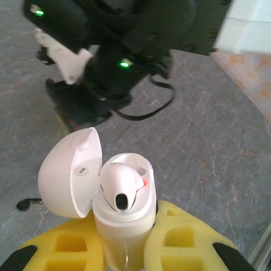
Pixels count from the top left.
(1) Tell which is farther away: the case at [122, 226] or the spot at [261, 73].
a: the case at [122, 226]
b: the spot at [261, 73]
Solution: b: the spot at [261, 73]
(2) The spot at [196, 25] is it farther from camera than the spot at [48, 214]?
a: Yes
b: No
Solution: b: No
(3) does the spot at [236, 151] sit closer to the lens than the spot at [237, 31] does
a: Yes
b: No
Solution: b: No
